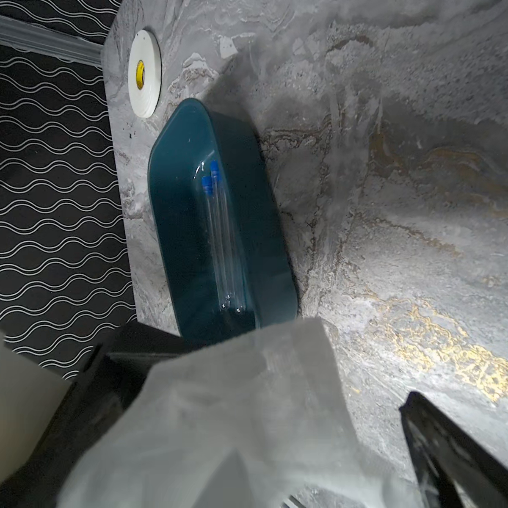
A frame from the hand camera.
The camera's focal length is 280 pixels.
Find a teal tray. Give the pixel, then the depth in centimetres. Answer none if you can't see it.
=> (161,184), 36.7 cm
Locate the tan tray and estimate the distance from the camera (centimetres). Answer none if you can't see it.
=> none
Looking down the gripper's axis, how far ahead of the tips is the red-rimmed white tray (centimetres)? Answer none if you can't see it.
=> none
